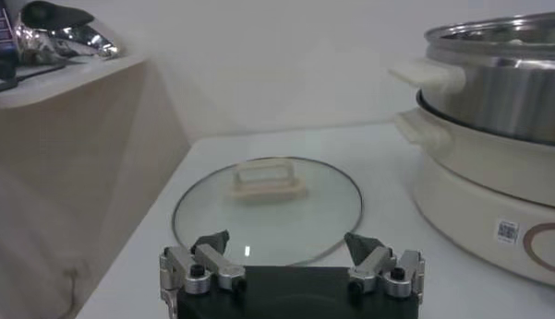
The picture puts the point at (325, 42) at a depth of 0.62m.
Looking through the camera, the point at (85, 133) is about 0.74m away.
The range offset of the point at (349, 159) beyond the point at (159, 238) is 0.14m.
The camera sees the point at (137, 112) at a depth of 0.71m.
